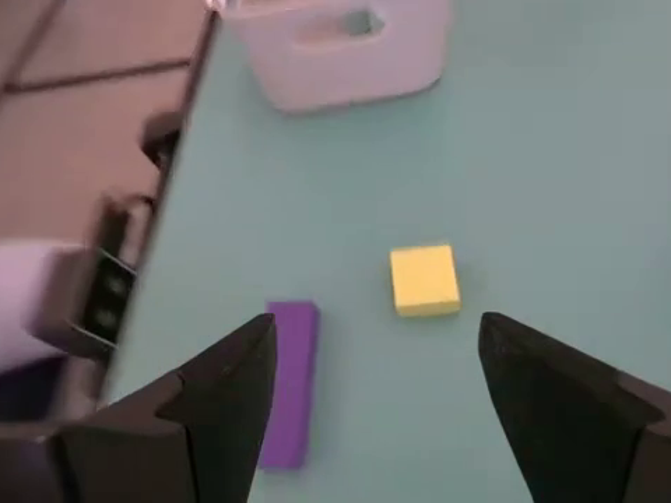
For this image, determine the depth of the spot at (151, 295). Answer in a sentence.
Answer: In this image, the depth of the spot at (151, 295) is roughly 26.3 centimetres.
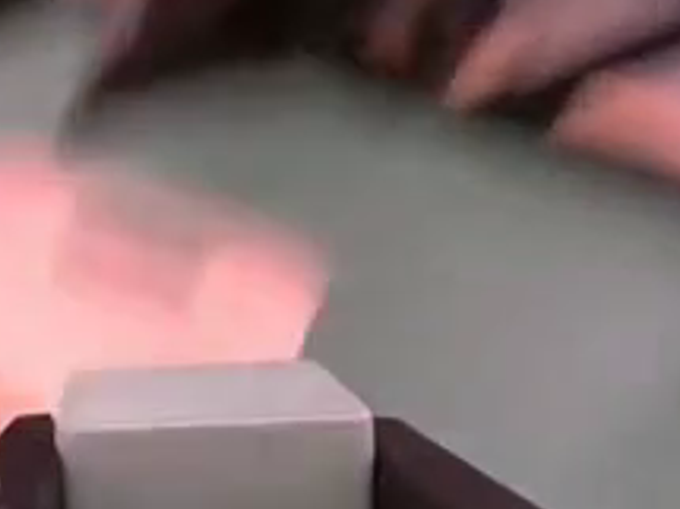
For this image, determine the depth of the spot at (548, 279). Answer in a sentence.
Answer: In this image, the depth of the spot at (548, 279) is roughly 58.0 centimetres.
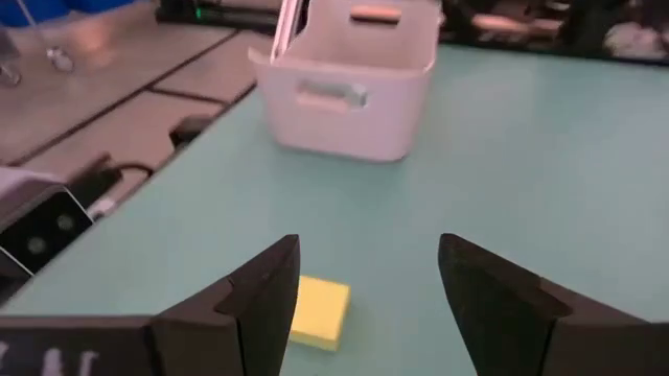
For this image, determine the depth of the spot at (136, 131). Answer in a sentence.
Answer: In this image, the depth of the spot at (136, 131) is roughly 145.5 centimetres.
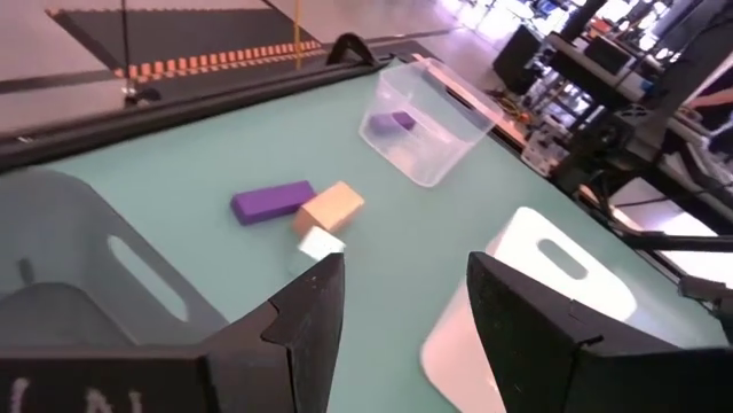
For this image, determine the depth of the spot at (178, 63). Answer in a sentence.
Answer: In this image, the depth of the spot at (178, 63) is roughly 180.3 centimetres.
